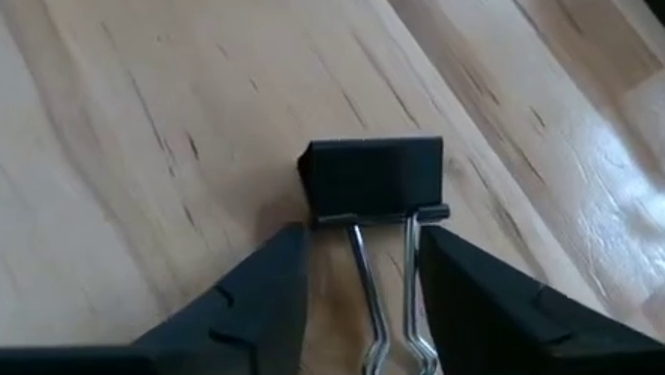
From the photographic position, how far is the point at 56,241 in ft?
0.310

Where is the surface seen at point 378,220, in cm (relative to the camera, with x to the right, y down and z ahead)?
(1.0, 0.7, 10.7)

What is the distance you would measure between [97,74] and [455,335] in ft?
0.304

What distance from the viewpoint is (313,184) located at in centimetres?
10.1

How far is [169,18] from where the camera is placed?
117 mm

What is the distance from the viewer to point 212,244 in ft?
0.339

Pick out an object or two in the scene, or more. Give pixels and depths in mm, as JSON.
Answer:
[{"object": "small black binder clip", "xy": [376, 182], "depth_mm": 105}]

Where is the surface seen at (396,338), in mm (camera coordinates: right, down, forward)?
(14, 33, 108)

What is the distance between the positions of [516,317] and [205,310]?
42 millimetres

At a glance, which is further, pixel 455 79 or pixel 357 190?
pixel 455 79

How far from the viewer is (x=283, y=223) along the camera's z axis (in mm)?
110

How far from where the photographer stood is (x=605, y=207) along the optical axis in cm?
13.9

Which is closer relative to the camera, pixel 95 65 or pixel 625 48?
pixel 95 65

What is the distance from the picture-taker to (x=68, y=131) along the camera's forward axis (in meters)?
0.102

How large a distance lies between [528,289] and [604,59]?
0.390 feet

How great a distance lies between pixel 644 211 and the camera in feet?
0.467

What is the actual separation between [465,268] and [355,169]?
1.27 inches

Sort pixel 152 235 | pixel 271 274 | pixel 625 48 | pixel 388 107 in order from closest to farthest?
pixel 271 274 < pixel 152 235 < pixel 388 107 < pixel 625 48
